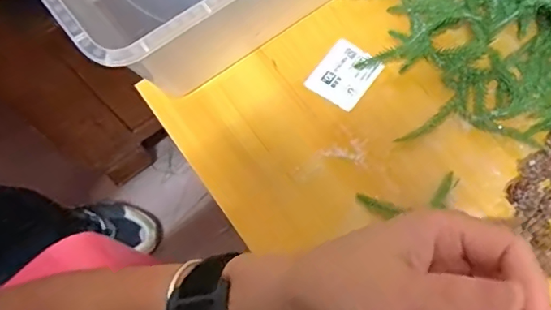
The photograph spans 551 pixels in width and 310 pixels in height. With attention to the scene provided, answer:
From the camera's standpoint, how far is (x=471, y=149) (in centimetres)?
40.0

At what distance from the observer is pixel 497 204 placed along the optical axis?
382 mm

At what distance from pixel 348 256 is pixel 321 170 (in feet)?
0.656

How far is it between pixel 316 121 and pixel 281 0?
11.4 cm

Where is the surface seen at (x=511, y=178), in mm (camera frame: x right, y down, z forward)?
(194, 20, 388)

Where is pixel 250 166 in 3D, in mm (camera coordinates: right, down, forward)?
(-18, 10, 432)

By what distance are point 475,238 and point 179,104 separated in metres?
0.315

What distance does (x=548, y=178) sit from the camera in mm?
371

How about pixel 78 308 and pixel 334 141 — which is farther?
pixel 334 141

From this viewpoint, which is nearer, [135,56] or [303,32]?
[135,56]

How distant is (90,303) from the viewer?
29.2 cm

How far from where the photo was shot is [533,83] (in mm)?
413

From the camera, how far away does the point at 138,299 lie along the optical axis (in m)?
0.291

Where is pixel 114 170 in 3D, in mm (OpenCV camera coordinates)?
(-280, 29, 976)

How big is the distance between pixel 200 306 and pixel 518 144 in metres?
0.291

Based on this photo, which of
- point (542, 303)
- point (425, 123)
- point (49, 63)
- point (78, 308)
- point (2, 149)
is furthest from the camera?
point (2, 149)

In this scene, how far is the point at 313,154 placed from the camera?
0.421 metres

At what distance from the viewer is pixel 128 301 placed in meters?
0.291

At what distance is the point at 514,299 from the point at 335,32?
1.136 feet

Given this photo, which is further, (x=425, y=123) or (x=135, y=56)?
(x=425, y=123)

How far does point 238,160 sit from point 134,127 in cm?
50.8

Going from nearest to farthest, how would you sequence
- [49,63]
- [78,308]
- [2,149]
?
[78,308] → [49,63] → [2,149]

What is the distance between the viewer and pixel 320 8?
473 mm
